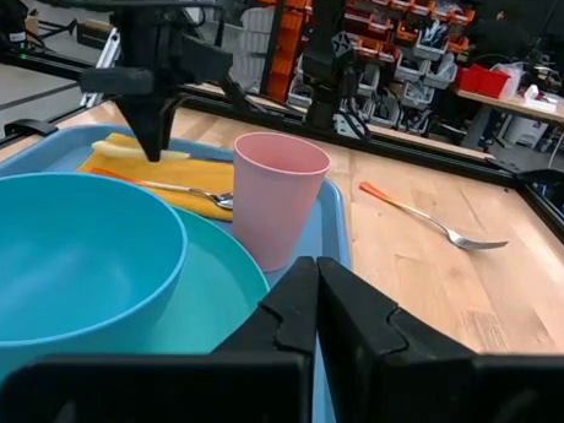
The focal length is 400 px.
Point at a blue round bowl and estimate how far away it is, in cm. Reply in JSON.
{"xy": [31, 264], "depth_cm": 26.8}
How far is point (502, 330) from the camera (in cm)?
35.6
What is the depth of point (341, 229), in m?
0.401
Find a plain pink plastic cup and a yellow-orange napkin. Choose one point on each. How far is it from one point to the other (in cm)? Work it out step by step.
Plain pink plastic cup: pixel (262, 190), depth ≈ 30.1 cm
Yellow-orange napkin: pixel (205, 175), depth ≈ 47.2 cm
Gap across the image ≈ 7.7 cm
Depth gap = 47.2 - 30.1 = 17.1 cm
Straight-line distance = √(gap across the image² + depth gap²) = √(7.7² + 17.1²) = 18.8 cm
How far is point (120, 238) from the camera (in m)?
0.286
